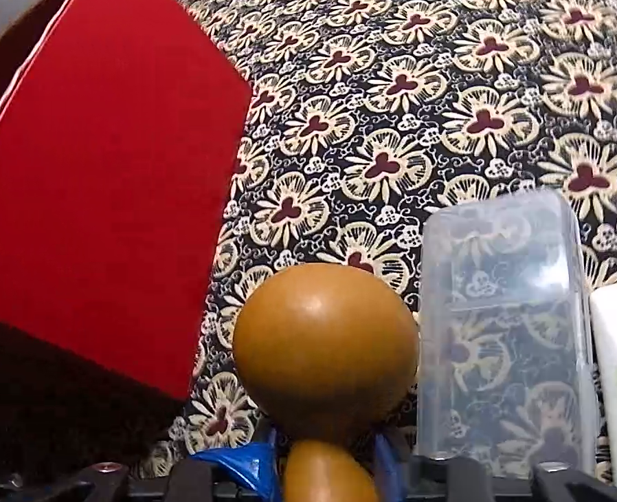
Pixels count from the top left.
relative depth the surface at x=53, y=8 wrt the red open box at x=84, y=190: 6.2cm.
depth separation the brown double-bulbed gourd at x=323, y=341 to the patterned tablecloth at x=537, y=66: 9.2cm.
the surface at x=184, y=212 range from camera: 23.6cm.
the surface at x=170, y=368/the surface at x=534, y=295 farther from lens: The surface at x=170, y=368.
measured depth of the surface at x=375, y=23: 27.6cm.
3D distance between the brown double-bulbed gourd at x=323, y=341 and the red open box at x=84, y=190: 12.3cm.
